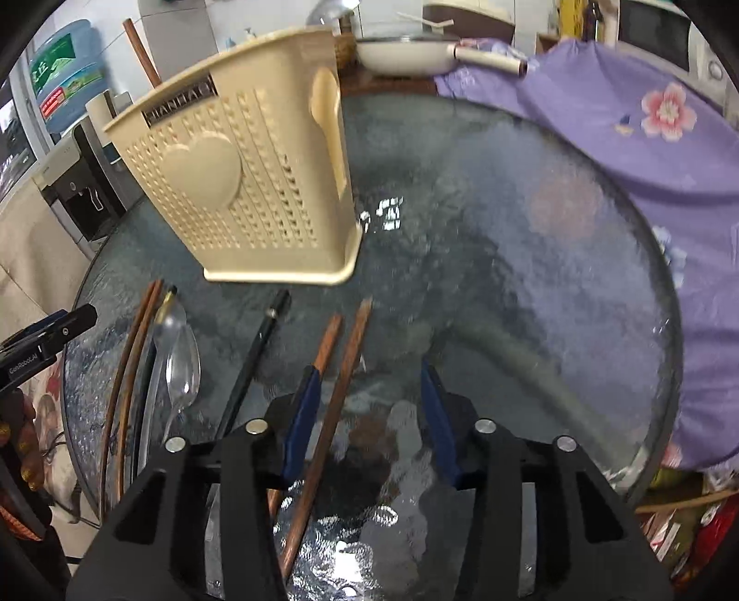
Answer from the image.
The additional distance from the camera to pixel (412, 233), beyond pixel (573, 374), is 8.1 centimeters.
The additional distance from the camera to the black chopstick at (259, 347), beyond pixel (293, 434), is 9.2 centimeters.
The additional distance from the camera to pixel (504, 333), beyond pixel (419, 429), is 2.5 centimeters.
